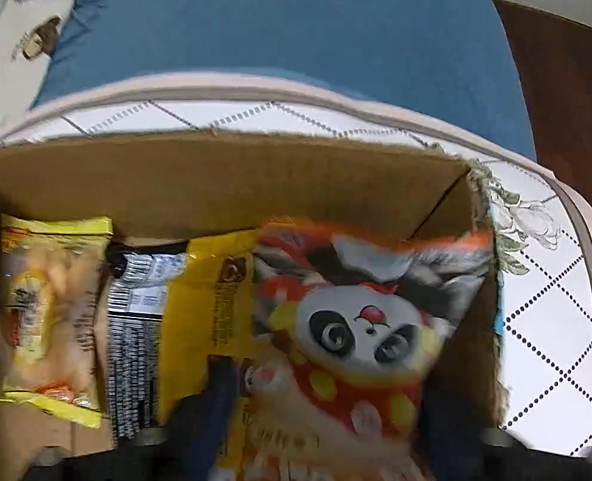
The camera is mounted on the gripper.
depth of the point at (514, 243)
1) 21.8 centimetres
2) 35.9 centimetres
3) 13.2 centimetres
1
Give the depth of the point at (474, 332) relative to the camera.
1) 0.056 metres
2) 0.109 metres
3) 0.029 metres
2
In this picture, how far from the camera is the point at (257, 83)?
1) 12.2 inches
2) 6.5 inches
1
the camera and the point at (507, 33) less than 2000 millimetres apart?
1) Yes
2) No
1
